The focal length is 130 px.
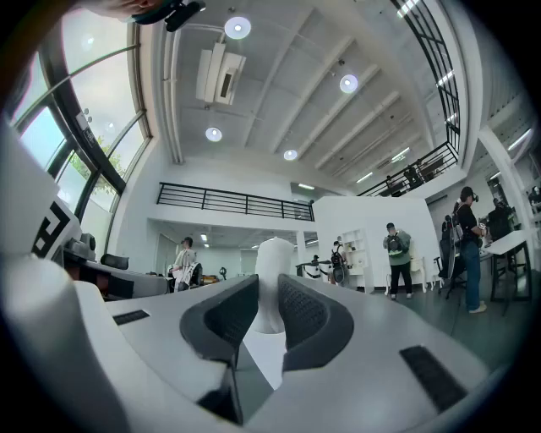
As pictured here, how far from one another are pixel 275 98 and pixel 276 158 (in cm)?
283.6

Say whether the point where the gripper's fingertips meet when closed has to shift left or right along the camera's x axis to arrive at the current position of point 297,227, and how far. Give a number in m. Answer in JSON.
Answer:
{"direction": "right", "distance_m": 1.087}

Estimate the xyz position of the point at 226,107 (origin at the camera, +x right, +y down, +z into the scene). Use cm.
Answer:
(-157.1, -384.5, 369.2)

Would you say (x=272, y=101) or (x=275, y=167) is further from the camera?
(x=275, y=167)

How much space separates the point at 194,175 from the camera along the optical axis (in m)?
4.258

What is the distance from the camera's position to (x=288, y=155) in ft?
15.452

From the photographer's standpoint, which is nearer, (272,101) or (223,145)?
(272,101)

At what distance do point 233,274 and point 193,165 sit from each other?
6625 millimetres

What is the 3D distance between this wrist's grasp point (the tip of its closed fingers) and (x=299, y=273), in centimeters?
436.2

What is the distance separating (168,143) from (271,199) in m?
4.346

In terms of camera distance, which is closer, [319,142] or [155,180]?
[155,180]

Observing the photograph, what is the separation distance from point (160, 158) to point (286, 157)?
4.559 meters

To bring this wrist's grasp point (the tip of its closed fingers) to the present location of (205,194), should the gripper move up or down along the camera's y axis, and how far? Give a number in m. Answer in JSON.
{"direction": "up", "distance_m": 0.730}

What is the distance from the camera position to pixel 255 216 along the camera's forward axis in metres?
4.542

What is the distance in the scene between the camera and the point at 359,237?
3.480m

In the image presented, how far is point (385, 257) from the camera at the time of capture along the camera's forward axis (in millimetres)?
2708

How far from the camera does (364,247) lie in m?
3.263

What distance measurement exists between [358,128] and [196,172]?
22.959ft

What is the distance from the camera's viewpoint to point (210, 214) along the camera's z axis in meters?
3.872

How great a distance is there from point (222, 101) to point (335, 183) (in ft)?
23.711

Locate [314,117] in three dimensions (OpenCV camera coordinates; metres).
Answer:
(1.810, -3.966, 4.323)

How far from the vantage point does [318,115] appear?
4248 mm

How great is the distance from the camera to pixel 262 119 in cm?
430.2

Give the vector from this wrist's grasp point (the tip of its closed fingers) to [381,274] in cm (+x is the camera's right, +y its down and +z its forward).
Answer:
(309.6, 162.2, 258.3)

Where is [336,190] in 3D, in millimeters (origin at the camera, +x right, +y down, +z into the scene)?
(3993, -1437, 7228)
